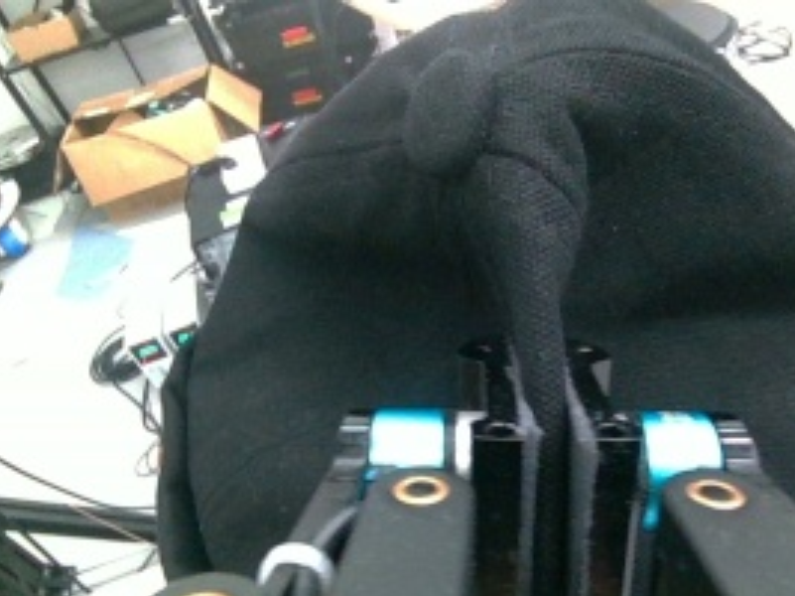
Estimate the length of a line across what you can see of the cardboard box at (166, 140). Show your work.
True size ≈ 62.6 cm
Edge pixels: (71, 169), (256, 114)
Size in pixels = √((256 − 71)² + (169 − 114)²) = 193 px
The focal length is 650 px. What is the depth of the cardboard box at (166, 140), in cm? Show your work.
Distance from the camera = focal length × true size ÷ size in pixels = 650 × 62.6 ÷ 193 = 210.8 cm
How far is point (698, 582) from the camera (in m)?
0.063
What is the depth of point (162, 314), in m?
1.526
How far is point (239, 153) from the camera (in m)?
1.502
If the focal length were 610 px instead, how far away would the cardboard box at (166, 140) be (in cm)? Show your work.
Distance from the camera = focal length × true size ÷ size in pixels = 610 × 62.6 ÷ 193 = 197.9 cm
